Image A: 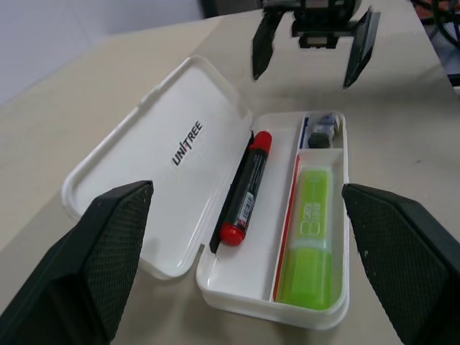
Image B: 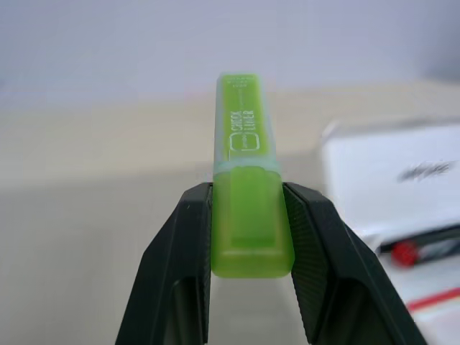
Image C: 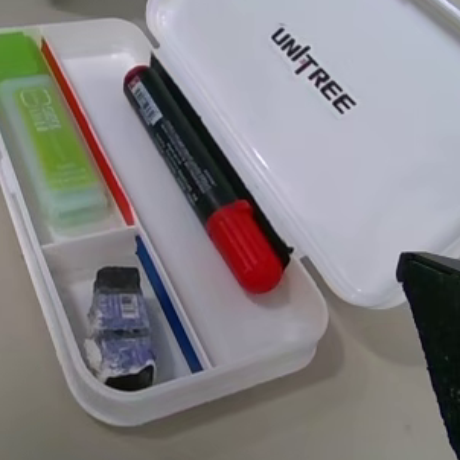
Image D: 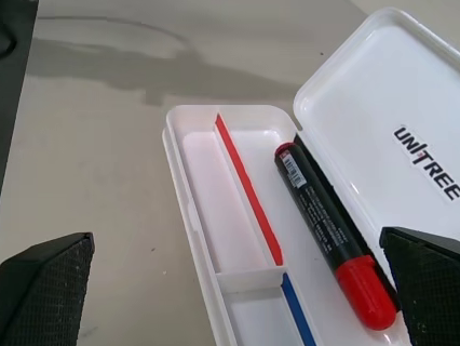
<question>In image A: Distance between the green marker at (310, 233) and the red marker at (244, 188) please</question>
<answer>roughly 0.060 m</answer>
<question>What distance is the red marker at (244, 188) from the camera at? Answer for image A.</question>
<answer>roughly 0.210 m</answer>
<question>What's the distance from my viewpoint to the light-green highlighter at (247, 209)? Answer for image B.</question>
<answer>roughly 0.089 m</answer>
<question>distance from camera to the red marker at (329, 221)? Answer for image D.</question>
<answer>roughly 0.226 m</answer>
